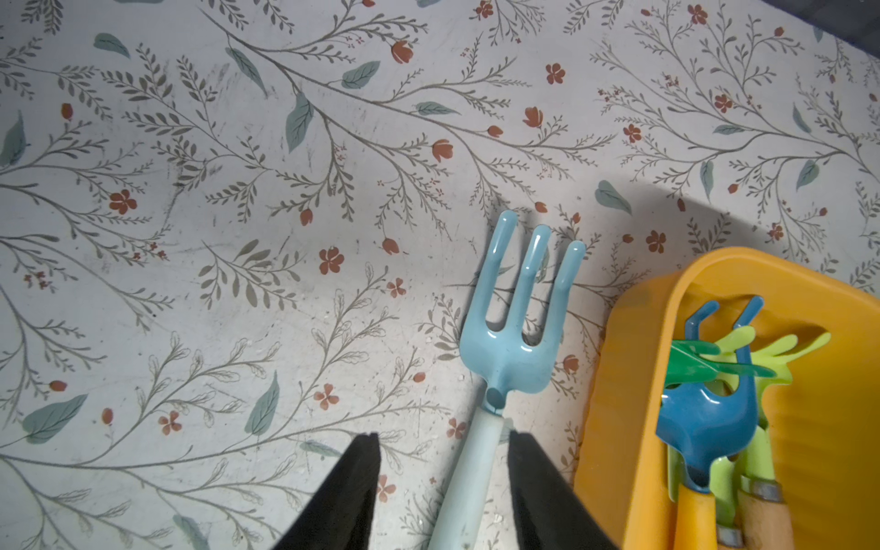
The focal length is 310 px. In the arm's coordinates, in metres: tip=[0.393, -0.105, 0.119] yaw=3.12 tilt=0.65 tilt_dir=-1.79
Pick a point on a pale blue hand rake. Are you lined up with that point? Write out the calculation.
Pale blue hand rake: pixel (514, 365)
Going straight down, the gripper lands at: (415, 388)
Error right in the picture ≈ 0.062 m
Error up in the picture ≈ 0.013 m
Picture right, in the arm's axes = (cos(yaw), sin(yaw)) = (cos(3.12), sin(3.12)) = (-1.000, 0.022)
Picture up, in the arm's axes = (-sin(yaw), cos(yaw)) = (-0.022, -1.000)
Move = error right × picture right + error up × picture up = 0.062 × (-1.000, 0.022) + 0.013 × (-0.022, -1.000) = (-0.062, -0.012) m
Target = tip + move = (0.393, -0.105) + (-0.062, -0.012) = (0.331, -0.117) m
Distance to move = √((-0.062)² + (-0.012)²) = 0.063 m
Lined up (within 0.02 m)? 0.063 ≥ 0.02, so no
